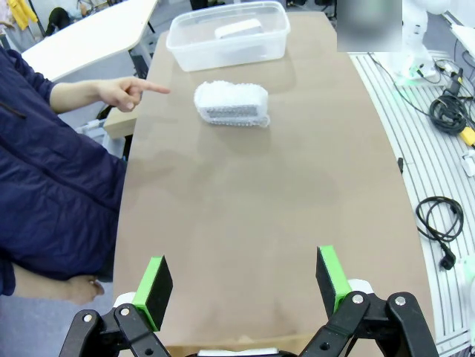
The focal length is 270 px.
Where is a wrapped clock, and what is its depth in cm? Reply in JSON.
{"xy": [230, 103], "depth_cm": 53.6}
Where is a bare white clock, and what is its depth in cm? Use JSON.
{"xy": [237, 29], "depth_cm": 66.6}
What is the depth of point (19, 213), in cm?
40.2
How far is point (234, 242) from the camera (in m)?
0.48
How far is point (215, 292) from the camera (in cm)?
44.0
